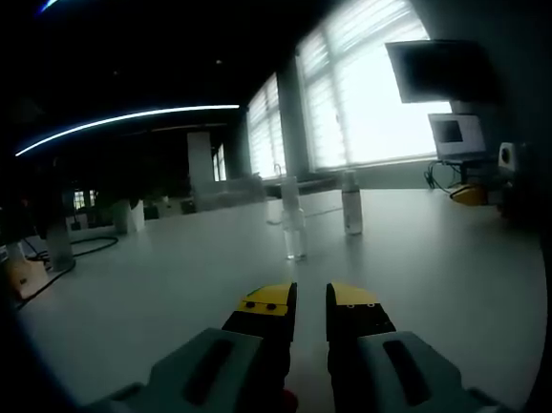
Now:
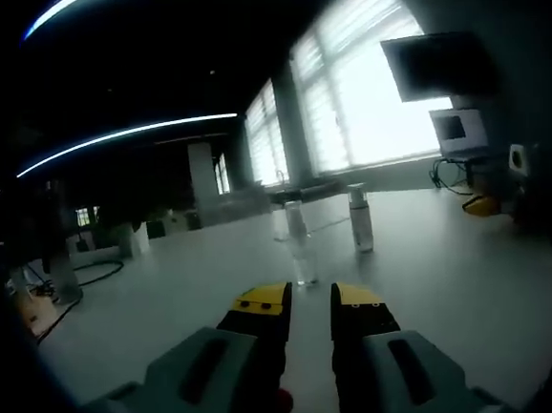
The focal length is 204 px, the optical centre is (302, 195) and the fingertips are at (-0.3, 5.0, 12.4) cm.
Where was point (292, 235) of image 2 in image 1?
[285, 208]
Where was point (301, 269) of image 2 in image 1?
[291, 242]
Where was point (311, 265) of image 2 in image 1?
[301, 242]
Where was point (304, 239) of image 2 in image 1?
[295, 213]
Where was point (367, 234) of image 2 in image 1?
[357, 218]
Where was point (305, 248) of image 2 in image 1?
[296, 221]
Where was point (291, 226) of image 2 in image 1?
[285, 199]
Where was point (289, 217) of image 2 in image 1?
[284, 193]
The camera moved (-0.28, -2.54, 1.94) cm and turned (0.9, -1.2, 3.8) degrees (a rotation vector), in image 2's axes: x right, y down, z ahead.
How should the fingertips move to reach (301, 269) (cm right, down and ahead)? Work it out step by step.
Match in image 1: (291, 242)
Lens distortion: too large to triangulate
Depth ≈ 26.6 cm
Right of the camera ≈ -0.2 cm
Down from the camera ≈ 10.1 cm
From the fingertips = (right, down, depth) - fingertips = (-0.2, 10.1, 26.6) - (-0.3, 5.0, 12.4) = (0.1, 5.1, 14.2) cm
If I closed now, would that point be between the fingertips? no
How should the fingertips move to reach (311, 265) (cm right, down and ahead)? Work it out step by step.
Match in image 1: (301, 242)
Lens distortion: too large to triangulate
Depth ≈ 26.8 cm
Right of the camera ≈ 1.3 cm
Down from the camera ≈ 9.6 cm
From the fingertips = (right, down, depth) - fingertips = (1.3, 9.6, 26.8) - (-0.3, 5.0, 12.4) = (1.6, 4.6, 14.4) cm
If I closed now, would that point be between the fingertips? no
